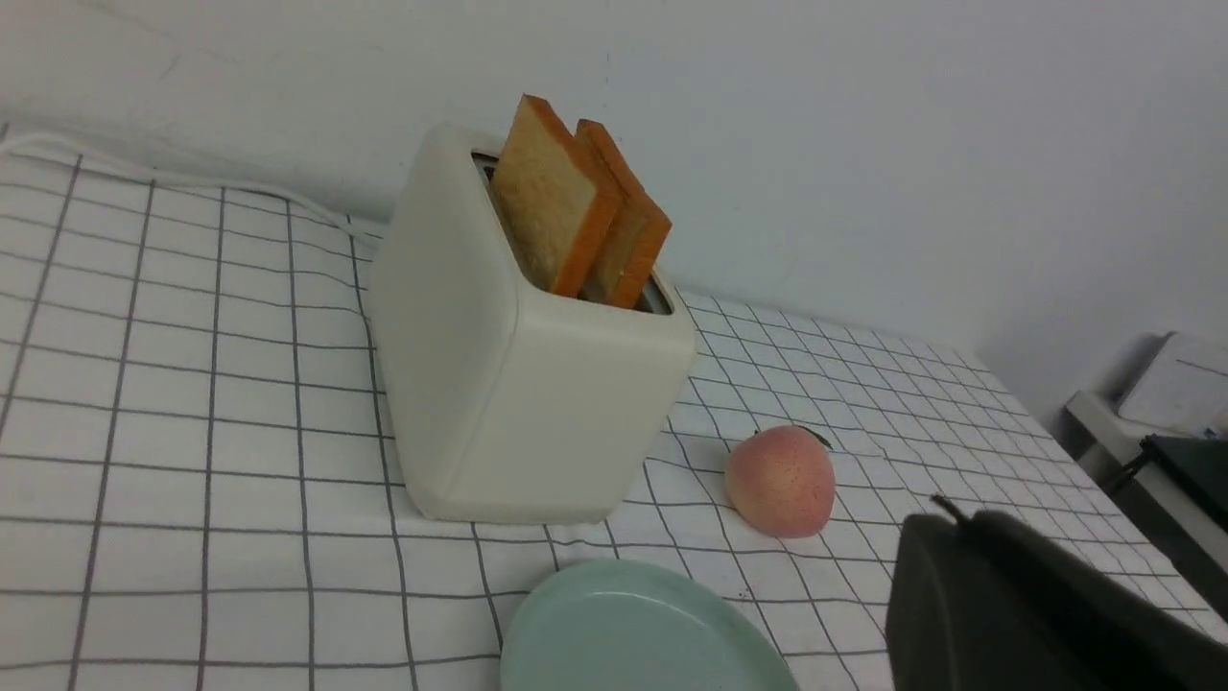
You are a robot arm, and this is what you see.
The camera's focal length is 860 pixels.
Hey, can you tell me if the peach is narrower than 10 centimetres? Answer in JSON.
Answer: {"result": true}
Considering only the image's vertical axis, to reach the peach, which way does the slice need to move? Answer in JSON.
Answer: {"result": "down"}
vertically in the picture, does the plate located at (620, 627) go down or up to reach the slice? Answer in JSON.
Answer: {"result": "up"}
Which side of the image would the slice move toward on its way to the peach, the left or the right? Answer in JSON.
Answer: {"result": "right"}
